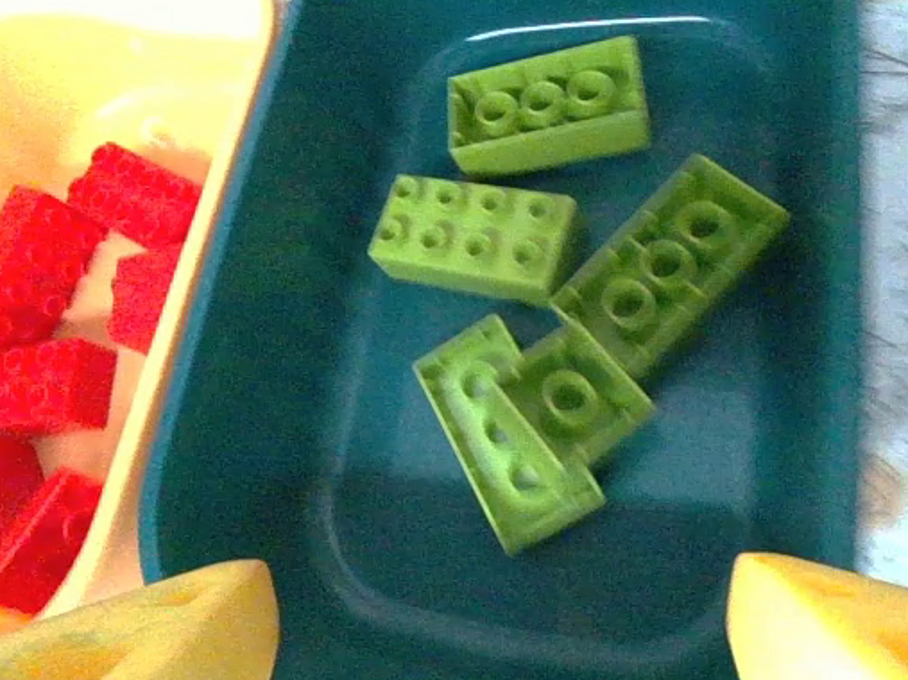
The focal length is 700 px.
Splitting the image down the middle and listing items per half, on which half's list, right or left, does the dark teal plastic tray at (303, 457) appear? left
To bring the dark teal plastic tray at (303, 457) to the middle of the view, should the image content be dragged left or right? right
